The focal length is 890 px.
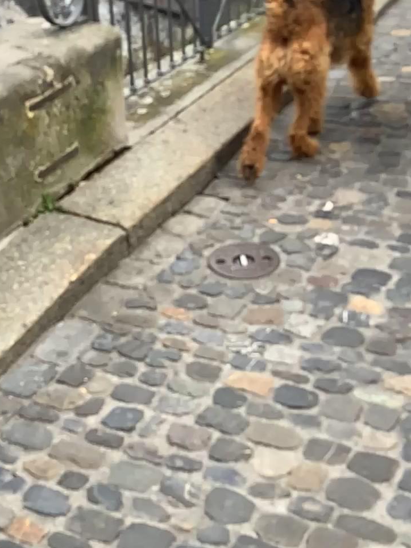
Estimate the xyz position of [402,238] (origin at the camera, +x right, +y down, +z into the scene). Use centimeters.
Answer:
(63, -11, 290)

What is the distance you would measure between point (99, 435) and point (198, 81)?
2.27 m

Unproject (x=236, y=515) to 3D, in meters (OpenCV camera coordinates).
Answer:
(0.06, 0.52, 1.93)

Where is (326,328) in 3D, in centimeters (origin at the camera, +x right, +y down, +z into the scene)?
(33, 15, 250)

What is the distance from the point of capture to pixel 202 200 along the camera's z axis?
325 centimetres

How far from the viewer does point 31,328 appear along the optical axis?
8.31ft

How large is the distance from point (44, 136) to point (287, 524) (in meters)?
1.62

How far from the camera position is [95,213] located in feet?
9.88

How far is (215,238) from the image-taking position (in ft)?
9.82

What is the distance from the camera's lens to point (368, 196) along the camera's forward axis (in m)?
3.19

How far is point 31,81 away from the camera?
2831 millimetres

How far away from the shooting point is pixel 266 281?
2.73 metres

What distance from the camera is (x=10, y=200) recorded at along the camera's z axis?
9.48 feet

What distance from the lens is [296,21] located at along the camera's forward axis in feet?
10.2
